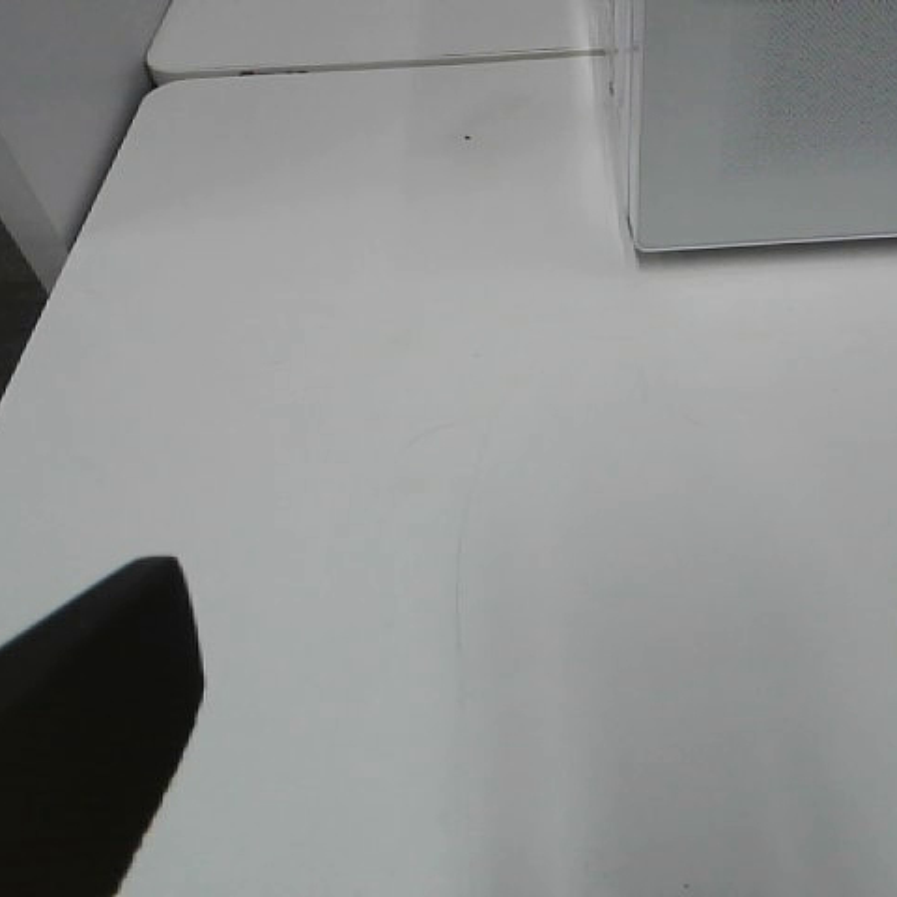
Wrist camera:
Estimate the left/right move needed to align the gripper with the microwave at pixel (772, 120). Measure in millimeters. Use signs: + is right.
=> +115
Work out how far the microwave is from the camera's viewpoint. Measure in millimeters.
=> 465
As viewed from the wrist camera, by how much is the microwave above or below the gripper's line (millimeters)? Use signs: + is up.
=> +42
